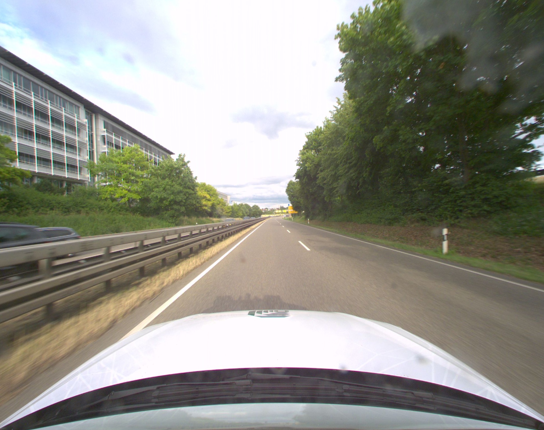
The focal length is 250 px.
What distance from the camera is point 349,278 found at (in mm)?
6030

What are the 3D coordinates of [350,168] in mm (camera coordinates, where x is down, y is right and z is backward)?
(-4958, 8424, -27393)

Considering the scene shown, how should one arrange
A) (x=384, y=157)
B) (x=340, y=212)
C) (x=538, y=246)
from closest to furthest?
(x=538, y=246) → (x=384, y=157) → (x=340, y=212)

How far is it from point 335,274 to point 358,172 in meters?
21.1

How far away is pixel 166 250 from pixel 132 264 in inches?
70.7

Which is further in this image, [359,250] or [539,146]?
[539,146]

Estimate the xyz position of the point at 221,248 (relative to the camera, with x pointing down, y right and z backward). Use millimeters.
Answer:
(1546, -2378, -11670)

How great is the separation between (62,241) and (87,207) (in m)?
32.3

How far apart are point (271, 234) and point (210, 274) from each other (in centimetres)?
1411

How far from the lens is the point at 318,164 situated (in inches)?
1536

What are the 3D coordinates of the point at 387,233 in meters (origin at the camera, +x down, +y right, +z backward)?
(1.45, 8.92, -19.77)

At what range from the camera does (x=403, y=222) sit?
63.8ft

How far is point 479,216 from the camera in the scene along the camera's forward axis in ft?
44.1

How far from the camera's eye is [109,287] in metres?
4.96

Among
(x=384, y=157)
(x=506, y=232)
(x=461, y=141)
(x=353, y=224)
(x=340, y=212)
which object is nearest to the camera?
(x=506, y=232)

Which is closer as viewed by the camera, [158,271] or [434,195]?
[158,271]

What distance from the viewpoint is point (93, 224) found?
23459mm

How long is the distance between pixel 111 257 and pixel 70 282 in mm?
2246

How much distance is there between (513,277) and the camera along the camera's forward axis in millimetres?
5951

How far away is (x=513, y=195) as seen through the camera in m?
12.1

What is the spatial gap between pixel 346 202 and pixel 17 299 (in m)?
38.4

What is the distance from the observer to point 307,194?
49.6 meters

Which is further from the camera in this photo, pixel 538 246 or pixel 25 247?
pixel 538 246
